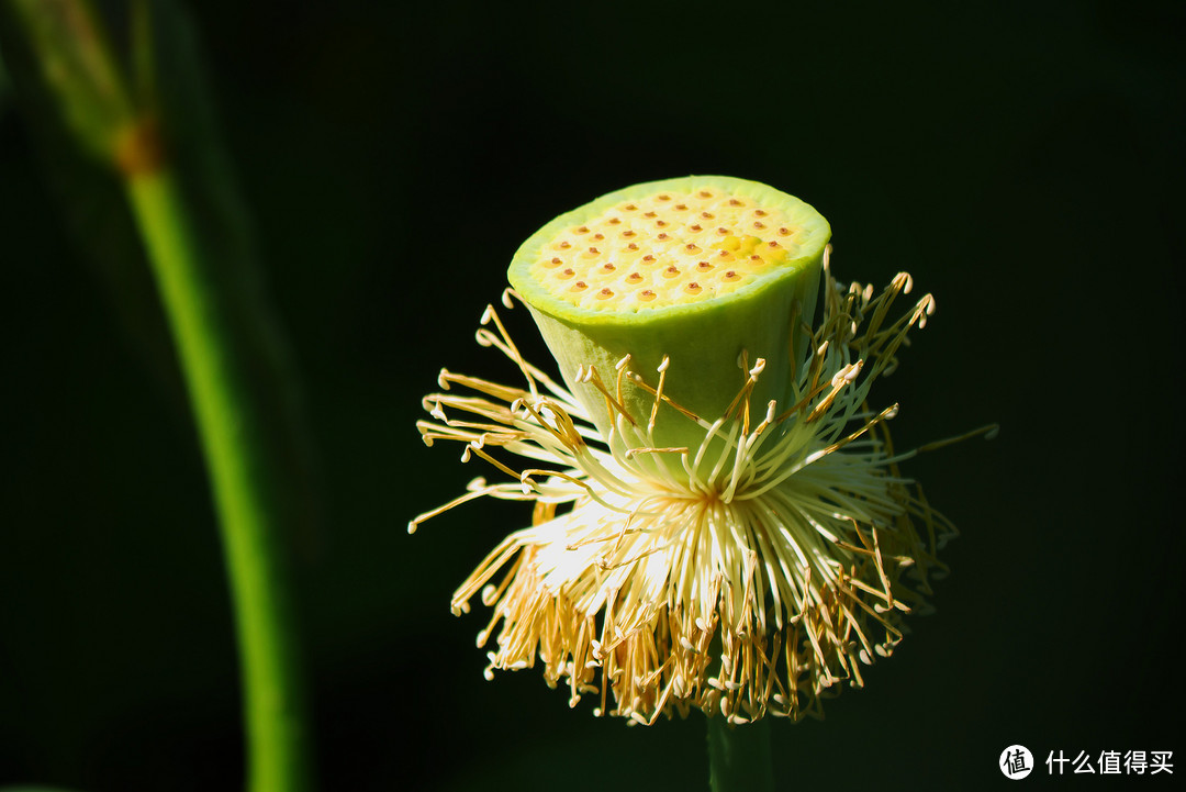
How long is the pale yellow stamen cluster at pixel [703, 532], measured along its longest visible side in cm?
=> Best guess, 6.9 cm.
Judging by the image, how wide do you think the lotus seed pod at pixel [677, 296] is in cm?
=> Around 3.5 cm across.
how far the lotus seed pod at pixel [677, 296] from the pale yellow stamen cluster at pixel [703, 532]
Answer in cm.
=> That's roughly 3.6 cm.
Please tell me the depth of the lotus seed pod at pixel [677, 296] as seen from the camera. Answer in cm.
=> About 16.4 cm.
